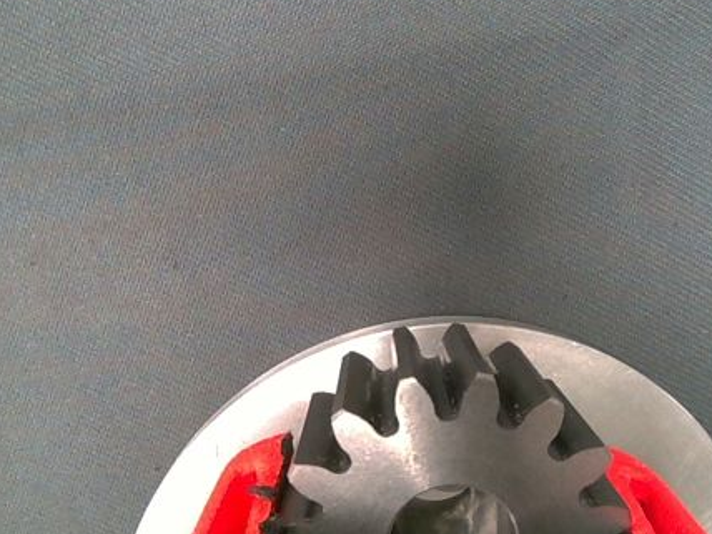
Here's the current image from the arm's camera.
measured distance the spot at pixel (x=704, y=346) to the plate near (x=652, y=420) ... 2.0 cm
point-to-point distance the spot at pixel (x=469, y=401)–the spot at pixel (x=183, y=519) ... 8.4 cm
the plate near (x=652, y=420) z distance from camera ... 13.5 cm
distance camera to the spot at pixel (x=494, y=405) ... 7.3 cm
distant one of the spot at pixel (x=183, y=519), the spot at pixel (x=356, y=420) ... the spot at pixel (x=183, y=519)
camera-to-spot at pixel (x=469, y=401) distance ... 7.3 cm
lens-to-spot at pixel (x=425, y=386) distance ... 7.6 cm
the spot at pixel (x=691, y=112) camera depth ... 13.3 cm
